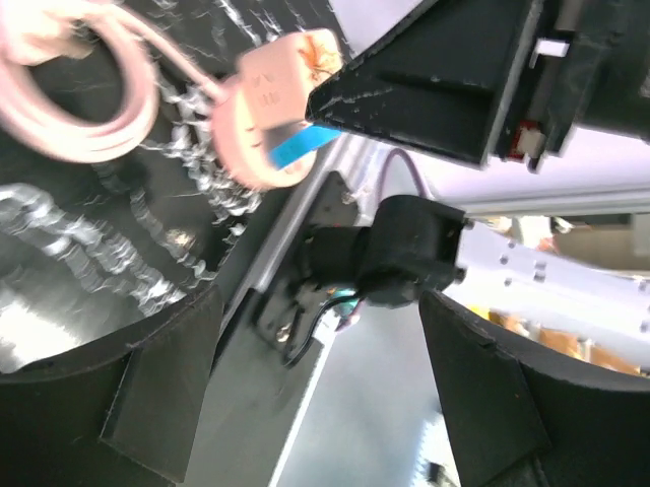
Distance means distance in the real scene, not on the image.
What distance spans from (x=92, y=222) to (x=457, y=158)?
21.4cm

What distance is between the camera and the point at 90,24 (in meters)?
0.228

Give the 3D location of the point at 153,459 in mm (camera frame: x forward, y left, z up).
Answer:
(91, 40, -49)

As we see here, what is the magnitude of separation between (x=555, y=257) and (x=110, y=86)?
13.82 inches

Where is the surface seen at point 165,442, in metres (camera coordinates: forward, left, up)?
(0.097, 0.040, -0.049)

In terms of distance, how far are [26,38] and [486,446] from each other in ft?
0.825

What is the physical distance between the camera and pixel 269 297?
353 millimetres

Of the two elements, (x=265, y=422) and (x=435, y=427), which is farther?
(x=435, y=427)

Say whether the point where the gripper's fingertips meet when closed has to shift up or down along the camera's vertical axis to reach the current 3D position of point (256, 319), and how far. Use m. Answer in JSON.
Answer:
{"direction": "down", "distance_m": 0.043}

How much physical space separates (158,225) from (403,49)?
204 mm

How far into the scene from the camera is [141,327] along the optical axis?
0.327 feet

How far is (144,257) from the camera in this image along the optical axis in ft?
0.876

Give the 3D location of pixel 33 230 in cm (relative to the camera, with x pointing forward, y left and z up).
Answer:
(21.4, 16.0, 0.9)

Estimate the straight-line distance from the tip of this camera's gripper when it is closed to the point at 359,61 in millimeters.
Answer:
94

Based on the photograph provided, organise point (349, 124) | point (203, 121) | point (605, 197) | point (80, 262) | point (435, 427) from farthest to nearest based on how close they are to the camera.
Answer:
point (435, 427) > point (605, 197) > point (203, 121) > point (80, 262) > point (349, 124)

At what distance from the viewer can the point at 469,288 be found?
11.98 inches

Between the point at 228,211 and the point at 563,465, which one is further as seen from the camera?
the point at 228,211

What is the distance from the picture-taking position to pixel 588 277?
0.312m

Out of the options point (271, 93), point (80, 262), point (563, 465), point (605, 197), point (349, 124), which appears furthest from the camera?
point (605, 197)

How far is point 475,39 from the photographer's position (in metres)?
0.135

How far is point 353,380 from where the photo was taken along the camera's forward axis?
18.96 inches

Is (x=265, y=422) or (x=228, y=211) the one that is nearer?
(x=228, y=211)

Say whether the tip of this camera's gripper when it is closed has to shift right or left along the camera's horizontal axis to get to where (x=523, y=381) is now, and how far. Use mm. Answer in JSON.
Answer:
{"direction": "right", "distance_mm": 39}

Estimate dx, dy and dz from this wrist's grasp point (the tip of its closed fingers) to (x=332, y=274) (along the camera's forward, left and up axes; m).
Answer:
(0.216, -0.008, -0.006)

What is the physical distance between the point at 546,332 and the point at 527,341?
10.38 inches

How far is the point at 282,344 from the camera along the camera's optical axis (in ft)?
1.202

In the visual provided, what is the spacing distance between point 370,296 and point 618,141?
43.4cm
